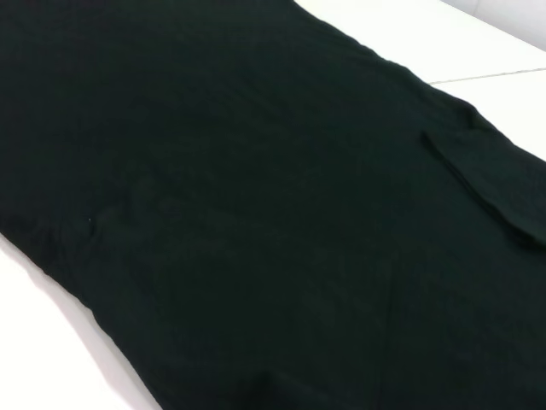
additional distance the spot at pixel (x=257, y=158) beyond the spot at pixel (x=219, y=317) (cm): 13.6
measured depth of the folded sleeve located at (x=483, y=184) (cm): 46.0
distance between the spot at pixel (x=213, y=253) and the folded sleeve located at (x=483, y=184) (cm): 27.1
